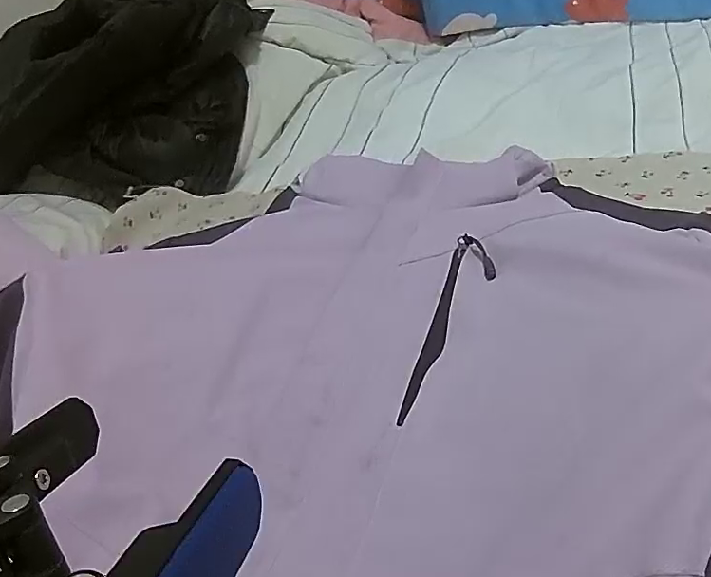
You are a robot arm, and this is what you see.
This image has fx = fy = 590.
- the point at 435,282 distance from lens: 361 mm
- the point at 140,162 distance from lens: 653 mm
- the point at 126,145 distance from lens: 651 mm
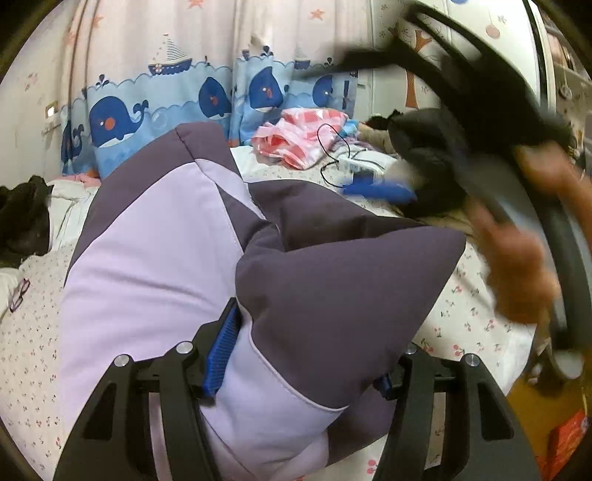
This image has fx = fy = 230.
- the point at 250,144 distance from lens: 885 mm
- the point at 307,58 distance from lens: 833 mm
- the point at 315,82 distance from lens: 951 mm
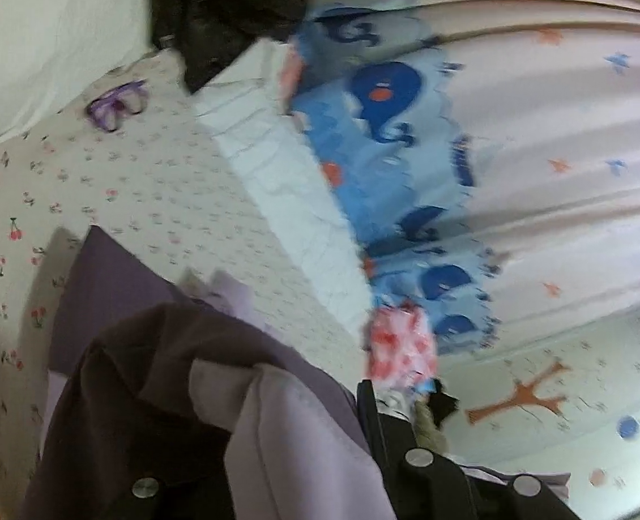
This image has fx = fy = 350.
- the point at 96,205 distance from lens: 251 mm
- the point at 481,149 distance from lens: 1043 mm
- the point at 508,276 distance from lens: 1306 mm
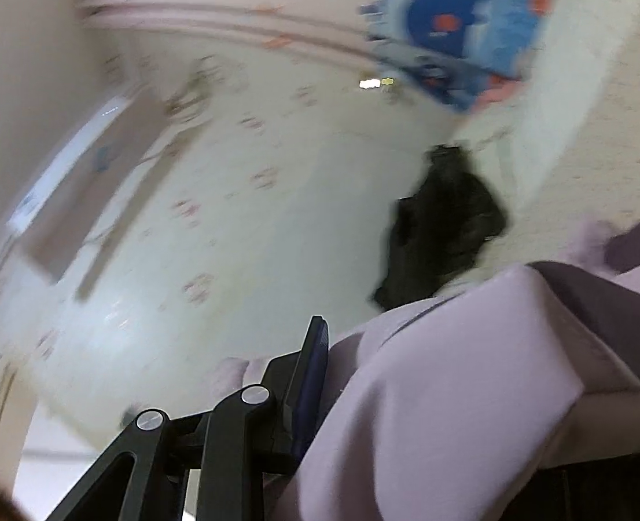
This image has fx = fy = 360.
- the point at 398,238 distance from lens: 1042 mm
- the point at 165,33 distance from lens: 1471 mm
- the point at 273,243 distance from lens: 1295 mm
